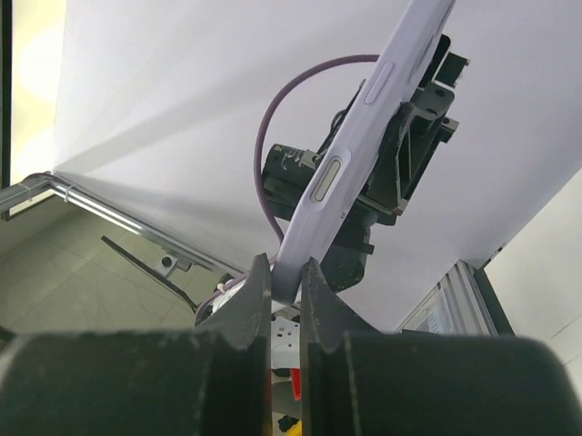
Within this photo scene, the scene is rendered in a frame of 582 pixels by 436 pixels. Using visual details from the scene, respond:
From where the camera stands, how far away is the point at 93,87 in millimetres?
727

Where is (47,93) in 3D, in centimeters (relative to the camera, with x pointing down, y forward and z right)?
(-72.9, 197.8, -137.5)

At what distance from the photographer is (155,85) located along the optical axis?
2.289ft

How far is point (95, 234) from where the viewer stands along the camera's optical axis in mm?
3308

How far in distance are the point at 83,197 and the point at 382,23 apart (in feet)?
2.465

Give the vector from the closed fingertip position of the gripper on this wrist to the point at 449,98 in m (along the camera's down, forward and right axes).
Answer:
(-0.105, 0.100, 0.113)

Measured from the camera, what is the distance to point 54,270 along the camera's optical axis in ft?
9.517

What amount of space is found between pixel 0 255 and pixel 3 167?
2.934 ft

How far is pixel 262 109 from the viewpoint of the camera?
0.676 m

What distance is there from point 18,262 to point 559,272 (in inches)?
137.93

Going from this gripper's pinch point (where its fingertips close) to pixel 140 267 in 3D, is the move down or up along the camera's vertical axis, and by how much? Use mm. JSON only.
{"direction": "down", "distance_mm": 76}

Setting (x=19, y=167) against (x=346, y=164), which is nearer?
(x=346, y=164)

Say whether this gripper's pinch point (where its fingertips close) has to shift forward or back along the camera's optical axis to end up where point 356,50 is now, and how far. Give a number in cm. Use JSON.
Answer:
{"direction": "forward", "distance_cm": 44.5}

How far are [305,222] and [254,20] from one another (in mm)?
589

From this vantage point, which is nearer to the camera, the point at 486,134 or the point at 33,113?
the point at 486,134

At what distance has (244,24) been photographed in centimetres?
61.0

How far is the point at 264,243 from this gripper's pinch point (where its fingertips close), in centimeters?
68.3

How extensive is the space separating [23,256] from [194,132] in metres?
2.997

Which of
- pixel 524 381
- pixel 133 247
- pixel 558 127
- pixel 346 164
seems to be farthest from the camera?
pixel 133 247

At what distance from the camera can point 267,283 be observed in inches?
4.35

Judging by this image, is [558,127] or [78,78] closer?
[558,127]

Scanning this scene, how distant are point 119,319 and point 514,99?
9.652 feet

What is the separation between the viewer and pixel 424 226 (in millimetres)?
728

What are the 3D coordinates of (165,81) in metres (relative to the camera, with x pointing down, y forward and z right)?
(-0.276, 0.688, -0.246)

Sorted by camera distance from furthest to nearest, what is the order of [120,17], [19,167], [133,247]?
1. [133,247]
2. [19,167]
3. [120,17]

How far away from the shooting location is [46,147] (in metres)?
2.164

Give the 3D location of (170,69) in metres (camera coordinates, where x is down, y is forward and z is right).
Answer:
(-0.293, 0.675, -0.233)
